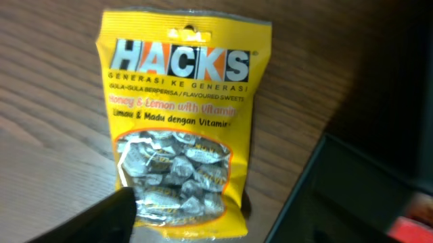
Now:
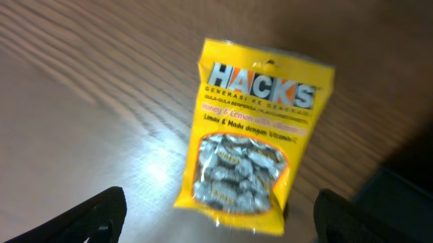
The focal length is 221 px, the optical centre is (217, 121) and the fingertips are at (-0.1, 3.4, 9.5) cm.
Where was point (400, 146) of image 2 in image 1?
[340, 105]
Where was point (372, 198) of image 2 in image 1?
[319, 172]
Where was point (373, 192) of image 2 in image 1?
[319, 165]
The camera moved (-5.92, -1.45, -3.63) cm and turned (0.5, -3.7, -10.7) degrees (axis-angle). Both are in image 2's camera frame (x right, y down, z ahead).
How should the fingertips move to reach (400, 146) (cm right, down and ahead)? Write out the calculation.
Same point in image 1: (340, 105)
Lens distortion: small
With the camera's turn undone = (340, 105) rotated by (-0.5, 3.7, 10.7) degrees = (360, 132)
Parallax in x = 360 - 400 = -40 px
Pixels from centre = 360 - 217 = 143 px
Depth = (focal length · move right - pixels from centre · move ahead) / parallax = (221 · (-5.92) - 143 · (-3.63)) / (-40) = (-1308.32 - (-519.09)) / (-40) = -789.23 / (-40) = 19.7 cm
Right of the camera ≈ 16.6 cm
Down from the camera ≈ 2.3 cm
From the fingertips = (right, down, depth) - fingertips = (16.6, 2.3, 19.7) - (-0.1, 3.4, 9.5) = (16.7, -1.1, 10.2) cm
Is that point where the fingertips would close? no
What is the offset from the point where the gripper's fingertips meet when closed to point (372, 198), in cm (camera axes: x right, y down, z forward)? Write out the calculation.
Same point in image 1: (319, 172)
Lens distortion: small
With the camera's turn undone = (319, 172) rotated by (-0.5, 3.7, 10.7) degrees = (325, 196)
Parallax in x = 325 - 372 = -47 px
Pixels from centre = 325 - 217 = 108 px
Depth = (focal length · move right - pixels from centre · move ahead) / parallax = (221 · (-5.92) - 108 · (-3.63)) / (-47) = (-1308.32 - (-392.04)) / (-47) = -916.28 / (-47) = 19.5 cm
Right of the camera ≈ 13.9 cm
Down from the camera ≈ 6.9 cm
From the fingertips = (right, down, depth) - fingertips = (13.9, 6.9, 19.5) - (-0.1, 3.4, 9.5) = (14.0, 3.5, 10.0) cm
Is that point where the fingertips would close? no
